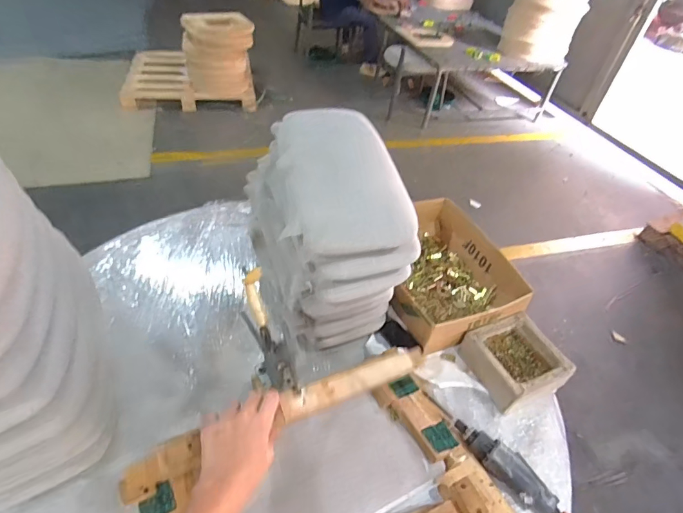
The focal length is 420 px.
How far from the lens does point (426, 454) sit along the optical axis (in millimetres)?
719

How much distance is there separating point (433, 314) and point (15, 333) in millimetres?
804

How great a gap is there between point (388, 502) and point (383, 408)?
16.1cm

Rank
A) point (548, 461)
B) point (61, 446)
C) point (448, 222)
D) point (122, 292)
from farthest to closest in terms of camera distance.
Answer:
point (448, 222)
point (122, 292)
point (548, 461)
point (61, 446)

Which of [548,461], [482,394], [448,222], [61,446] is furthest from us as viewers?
[448,222]

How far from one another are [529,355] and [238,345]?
0.648m

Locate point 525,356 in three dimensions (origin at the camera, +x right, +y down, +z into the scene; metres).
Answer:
(0.415, 0.225, 0.939)

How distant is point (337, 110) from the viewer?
3.055 feet

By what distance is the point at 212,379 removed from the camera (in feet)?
2.771

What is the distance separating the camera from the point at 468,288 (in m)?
1.074

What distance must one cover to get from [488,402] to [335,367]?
32.6 cm

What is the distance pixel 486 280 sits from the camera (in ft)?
3.561

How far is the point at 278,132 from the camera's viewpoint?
0.895 metres

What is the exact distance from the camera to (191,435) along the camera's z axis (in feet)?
1.831

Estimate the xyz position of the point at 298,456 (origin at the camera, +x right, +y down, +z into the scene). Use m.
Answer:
(-0.070, 0.325, 0.676)

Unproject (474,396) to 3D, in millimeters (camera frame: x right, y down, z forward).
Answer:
(279, 293, 873)

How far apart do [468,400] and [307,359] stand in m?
0.348

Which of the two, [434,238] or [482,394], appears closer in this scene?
[482,394]

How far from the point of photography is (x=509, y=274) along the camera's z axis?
1030 millimetres

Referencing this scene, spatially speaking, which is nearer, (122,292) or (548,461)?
(548,461)

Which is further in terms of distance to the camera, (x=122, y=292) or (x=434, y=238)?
(x=434, y=238)

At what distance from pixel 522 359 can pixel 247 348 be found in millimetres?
612

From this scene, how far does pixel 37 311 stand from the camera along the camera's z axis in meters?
0.552
